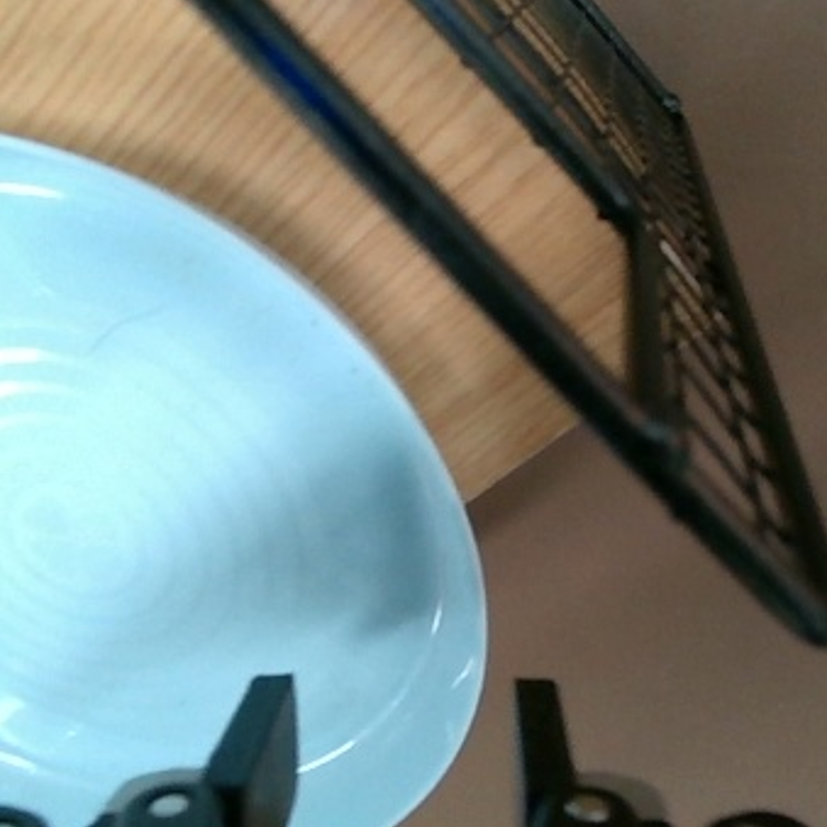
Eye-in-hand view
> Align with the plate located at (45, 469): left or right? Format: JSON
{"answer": "left"}
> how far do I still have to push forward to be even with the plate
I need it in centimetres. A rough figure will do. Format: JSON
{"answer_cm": 4}
